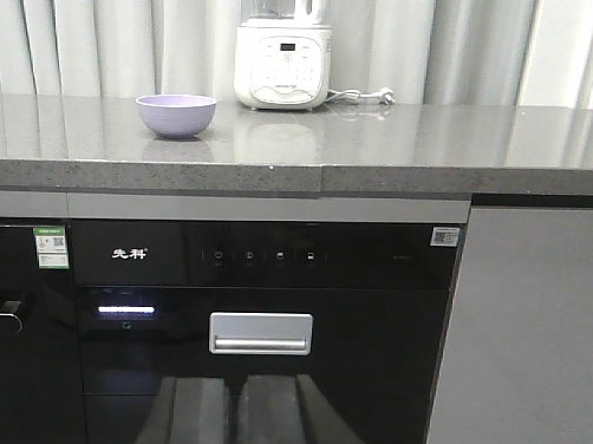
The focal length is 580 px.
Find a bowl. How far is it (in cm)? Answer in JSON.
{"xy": [170, 115], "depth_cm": 92.5}
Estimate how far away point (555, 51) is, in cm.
136.3
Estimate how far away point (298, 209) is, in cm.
86.6
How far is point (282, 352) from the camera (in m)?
0.96
